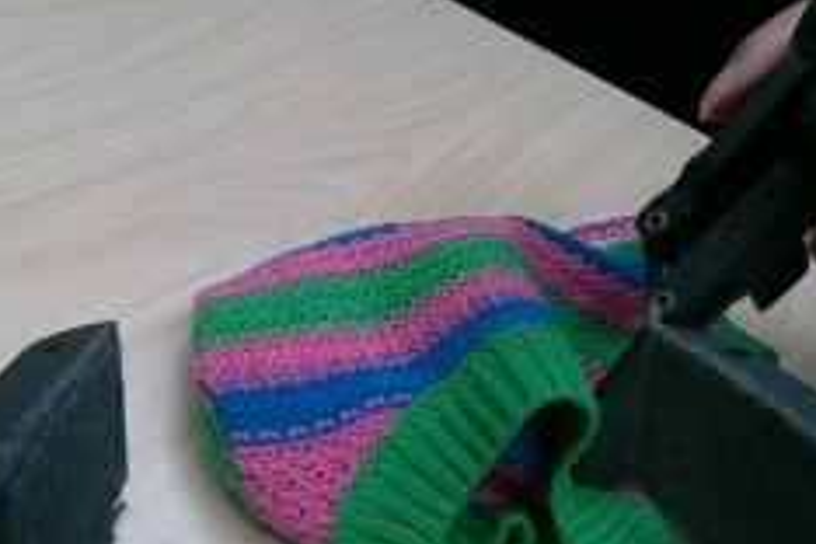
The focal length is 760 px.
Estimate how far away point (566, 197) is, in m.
0.34
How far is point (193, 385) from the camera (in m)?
0.20
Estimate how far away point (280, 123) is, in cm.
32.1
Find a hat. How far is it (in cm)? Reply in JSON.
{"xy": [395, 343], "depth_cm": 18.9}
